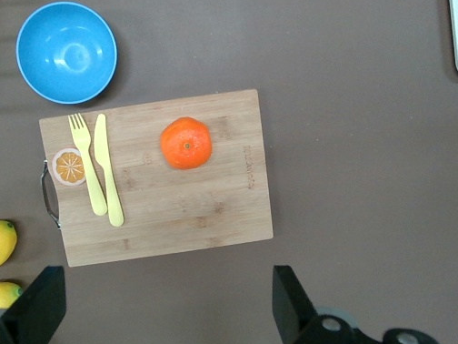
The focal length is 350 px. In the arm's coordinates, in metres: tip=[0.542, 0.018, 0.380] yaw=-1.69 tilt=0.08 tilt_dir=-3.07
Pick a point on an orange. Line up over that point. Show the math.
Orange: at (185, 140)
Spot straight below the gripper: (180, 147)
Offset right in the image ≈ 0.007 m
Offset up in the image ≈ 0.010 m
Image right, in the arm's axes = (cos(yaw), sin(yaw)) = (cos(-1.69), sin(-1.69)) = (-0.119, -0.993)
Image up, in the arm's axes = (-sin(yaw), cos(yaw)) = (0.993, -0.119)
Move = offset right * image right + offset up * image up = 0.007 * (-0.119, -0.993) + 0.010 * (0.993, -0.119) = (0.009, -0.008) m
Goal = tip + move = (0.542, 0.018) + (0.009, -0.008) = (0.551, 0.010) m
Distance to move = sqrt(0.009^2 + (-0.008)^2) = 0.012 m
Lined up before moving (within 0.02 m)? 0.012 < 0.02, so yes
